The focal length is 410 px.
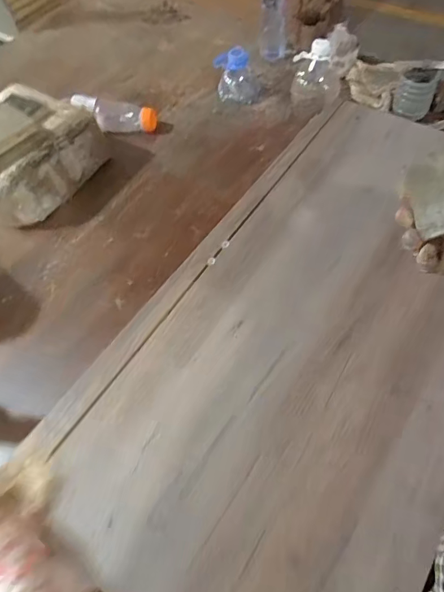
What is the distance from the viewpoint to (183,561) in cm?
34.5

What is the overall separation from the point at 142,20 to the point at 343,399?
3.532 ft

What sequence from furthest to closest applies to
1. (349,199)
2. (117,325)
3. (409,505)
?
(117,325) → (349,199) → (409,505)

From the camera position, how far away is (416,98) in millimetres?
767

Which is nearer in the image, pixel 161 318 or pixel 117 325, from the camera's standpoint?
pixel 161 318

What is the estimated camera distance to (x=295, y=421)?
0.407m

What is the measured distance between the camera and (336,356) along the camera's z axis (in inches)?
17.16

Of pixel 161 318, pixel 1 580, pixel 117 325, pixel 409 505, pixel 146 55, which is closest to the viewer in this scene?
pixel 1 580

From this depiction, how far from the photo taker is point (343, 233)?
0.535 m

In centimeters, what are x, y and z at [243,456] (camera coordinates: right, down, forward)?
(2.2, 15.9, 39.4)

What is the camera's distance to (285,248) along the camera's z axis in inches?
20.80

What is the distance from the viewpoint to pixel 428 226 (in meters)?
0.376

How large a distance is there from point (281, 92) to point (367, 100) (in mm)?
173

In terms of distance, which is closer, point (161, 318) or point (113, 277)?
point (161, 318)

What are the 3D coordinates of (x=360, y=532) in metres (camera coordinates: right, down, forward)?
(0.125, 0.214, 0.344)

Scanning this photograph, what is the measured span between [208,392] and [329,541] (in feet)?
0.597

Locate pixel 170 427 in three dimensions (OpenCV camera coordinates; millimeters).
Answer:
(-51, 134, 413)

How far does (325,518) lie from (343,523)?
0.057 feet

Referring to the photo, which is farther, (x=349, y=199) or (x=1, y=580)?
(x=349, y=199)

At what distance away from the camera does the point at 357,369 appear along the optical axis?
16.63 inches

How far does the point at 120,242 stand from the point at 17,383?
10.62 inches

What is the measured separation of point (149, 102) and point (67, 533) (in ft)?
2.729

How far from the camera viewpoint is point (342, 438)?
389 mm
